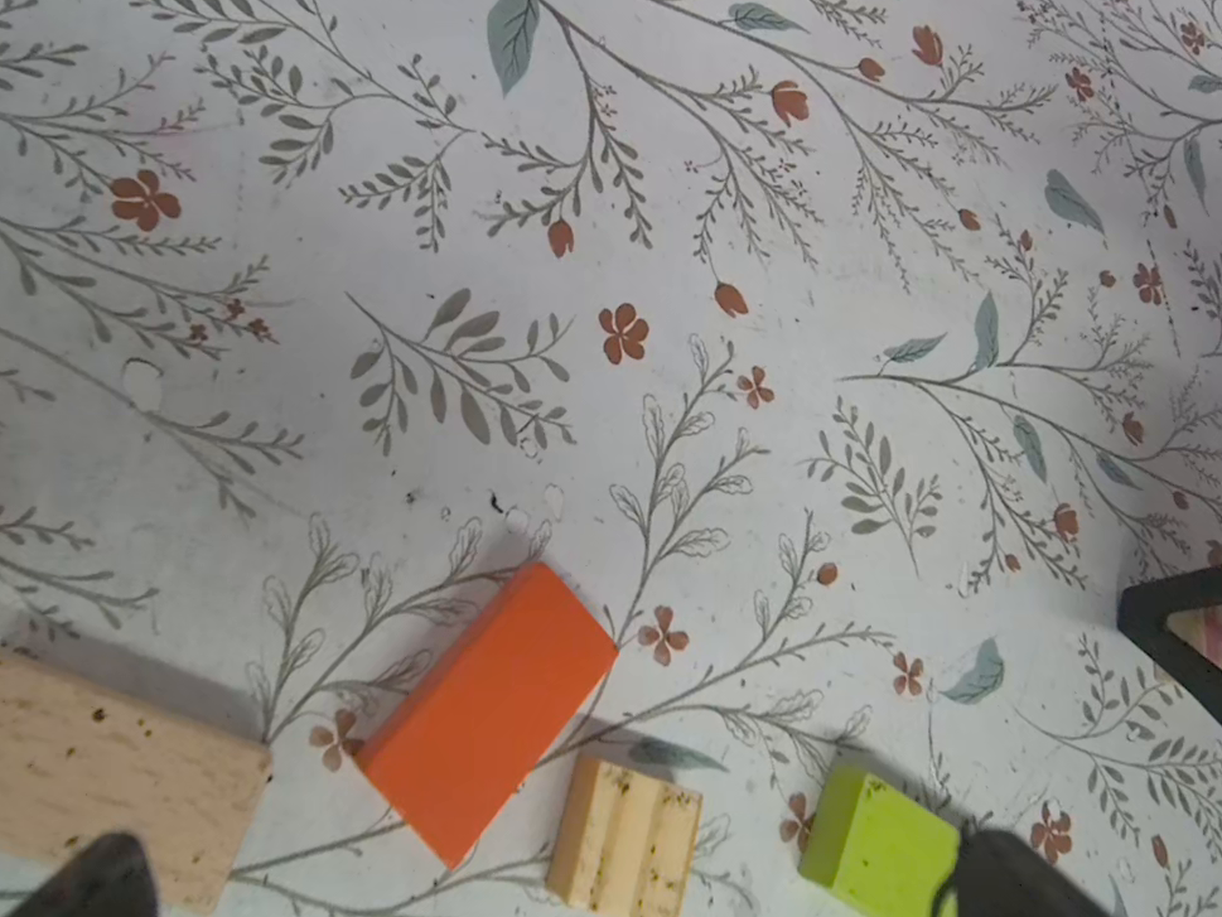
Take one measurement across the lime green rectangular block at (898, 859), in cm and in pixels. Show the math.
Physical size ~ 3.1 cm
Endpoints: (864, 915), (928, 810)
Apparent size = sqrt((928 - 864)**2 + (915 - 810)**2) = 123 px
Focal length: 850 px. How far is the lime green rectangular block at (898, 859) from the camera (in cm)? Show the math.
Distance from the camera = focal length * physical size / apparent size = 850 * 3.1 / 123 = 21.4 cm
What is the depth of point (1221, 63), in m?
0.395
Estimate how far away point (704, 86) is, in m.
0.277
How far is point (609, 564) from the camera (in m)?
0.230
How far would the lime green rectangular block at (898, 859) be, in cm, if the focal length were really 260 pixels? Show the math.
Distance from the camera = focal length * physical size / apparent size = 260 * 3.1 / 123 = 6.6 cm
